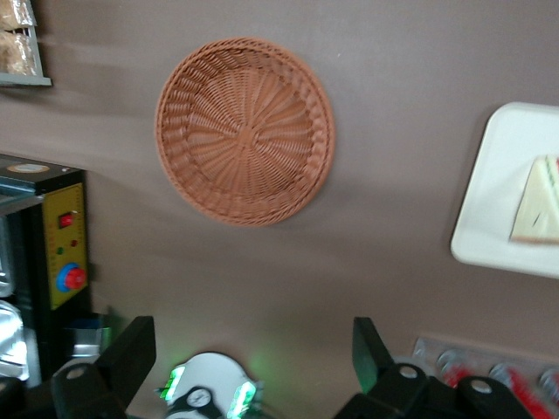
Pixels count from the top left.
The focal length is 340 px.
What is the distance between the camera and the tray at column 498, row 188? (Unit: centimetres) 55.2 cm
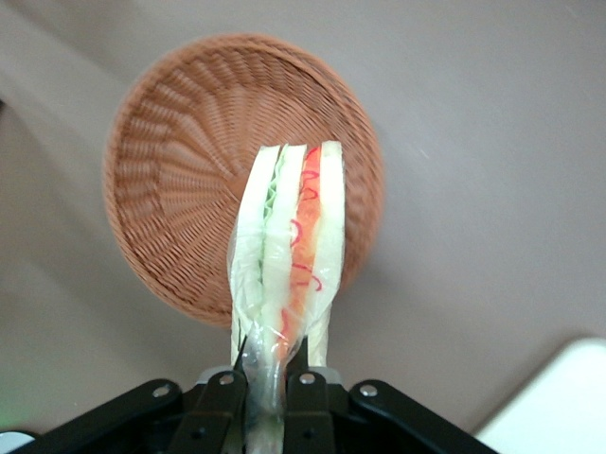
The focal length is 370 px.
What is the distance between the camera and the sandwich at column 289, row 236? (Unit: centimetres) 16.7 cm
